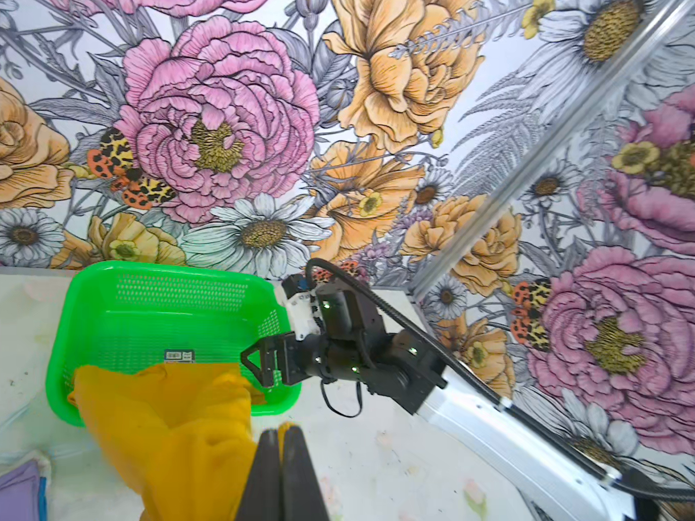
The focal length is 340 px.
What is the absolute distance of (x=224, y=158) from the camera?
0.583m

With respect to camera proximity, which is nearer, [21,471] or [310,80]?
[21,471]

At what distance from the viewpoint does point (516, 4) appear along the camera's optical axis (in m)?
0.619

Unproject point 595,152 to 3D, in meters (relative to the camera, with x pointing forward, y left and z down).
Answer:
(0.824, -0.500, -0.211)

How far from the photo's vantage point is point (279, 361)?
0.488m

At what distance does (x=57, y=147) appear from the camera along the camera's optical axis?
0.451 m

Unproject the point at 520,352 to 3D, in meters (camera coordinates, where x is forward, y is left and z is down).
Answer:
(0.914, -0.395, 0.203)

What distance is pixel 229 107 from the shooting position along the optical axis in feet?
1.732

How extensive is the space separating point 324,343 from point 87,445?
0.370 meters

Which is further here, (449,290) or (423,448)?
(449,290)

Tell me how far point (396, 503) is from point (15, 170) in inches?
32.41

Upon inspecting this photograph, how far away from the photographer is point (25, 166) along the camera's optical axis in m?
0.448

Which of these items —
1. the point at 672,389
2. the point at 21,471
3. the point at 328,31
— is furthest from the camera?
the point at 672,389

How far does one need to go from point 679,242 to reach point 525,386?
38.8cm

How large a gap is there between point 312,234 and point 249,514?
754 mm

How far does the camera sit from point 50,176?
47.4 cm

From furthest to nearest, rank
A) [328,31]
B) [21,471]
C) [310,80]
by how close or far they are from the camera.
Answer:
[310,80] > [328,31] > [21,471]

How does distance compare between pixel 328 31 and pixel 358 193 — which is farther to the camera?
pixel 358 193

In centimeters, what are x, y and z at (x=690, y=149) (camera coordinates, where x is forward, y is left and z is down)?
(71.8, -57.5, -18.1)

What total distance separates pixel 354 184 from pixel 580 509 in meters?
0.568

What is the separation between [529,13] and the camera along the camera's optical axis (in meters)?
0.641

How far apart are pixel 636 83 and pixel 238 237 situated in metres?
0.831

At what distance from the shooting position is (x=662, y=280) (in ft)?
2.409
